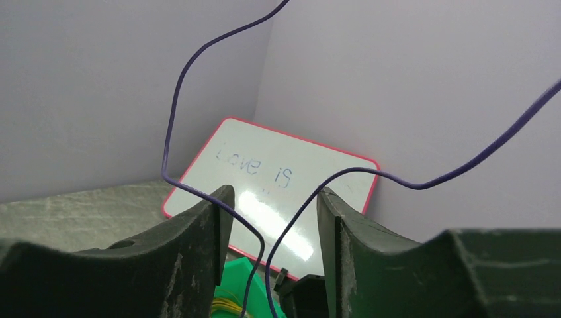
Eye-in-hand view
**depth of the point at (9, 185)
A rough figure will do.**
About 23 inches.

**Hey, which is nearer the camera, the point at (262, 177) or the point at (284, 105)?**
The point at (262, 177).

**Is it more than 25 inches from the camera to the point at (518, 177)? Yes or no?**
No.

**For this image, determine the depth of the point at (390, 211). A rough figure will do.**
About 24 inches.

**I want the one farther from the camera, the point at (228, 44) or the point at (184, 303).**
The point at (228, 44).

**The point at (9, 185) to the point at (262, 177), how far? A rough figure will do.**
About 20 inches.

